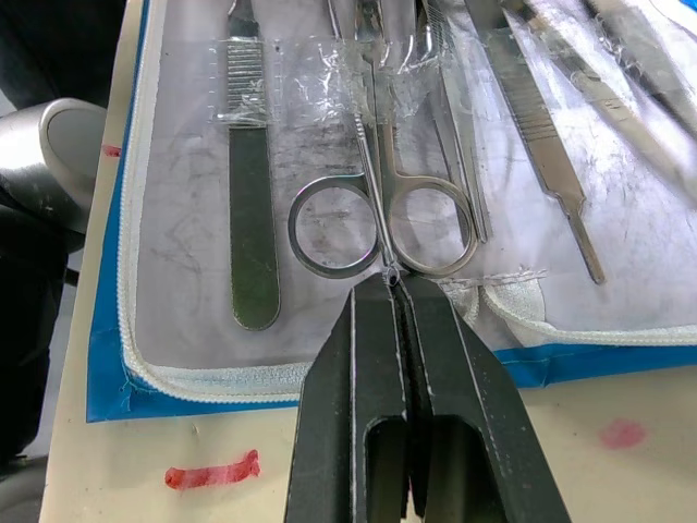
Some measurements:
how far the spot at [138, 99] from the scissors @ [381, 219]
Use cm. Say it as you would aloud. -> Seven centimetres.
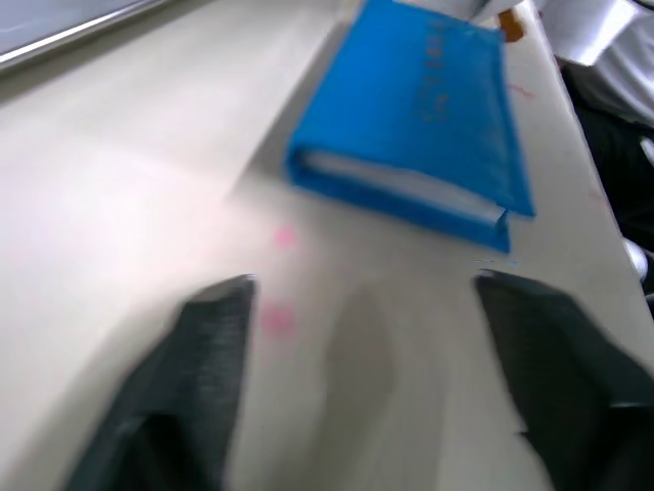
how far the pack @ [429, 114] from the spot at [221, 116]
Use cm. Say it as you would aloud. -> Eight centimetres.
